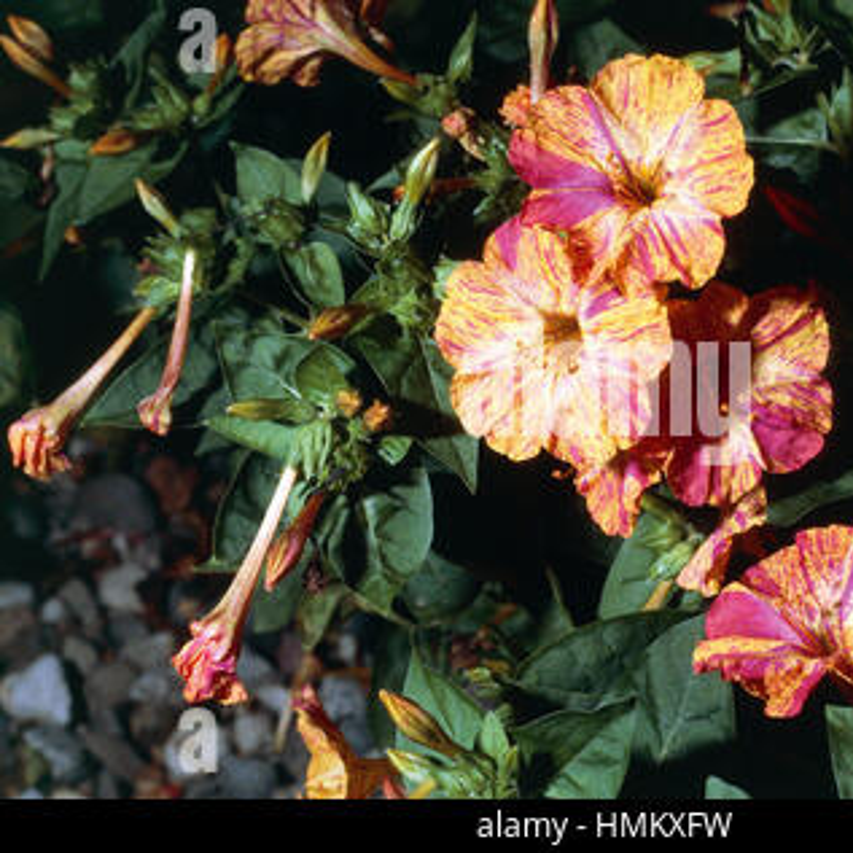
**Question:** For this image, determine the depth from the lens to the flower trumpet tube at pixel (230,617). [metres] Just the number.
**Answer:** 0.241

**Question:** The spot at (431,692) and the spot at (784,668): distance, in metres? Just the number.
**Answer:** 0.056

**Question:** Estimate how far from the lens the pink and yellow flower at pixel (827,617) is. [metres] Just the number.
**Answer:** 0.233

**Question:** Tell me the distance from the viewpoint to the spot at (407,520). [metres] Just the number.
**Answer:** 0.259

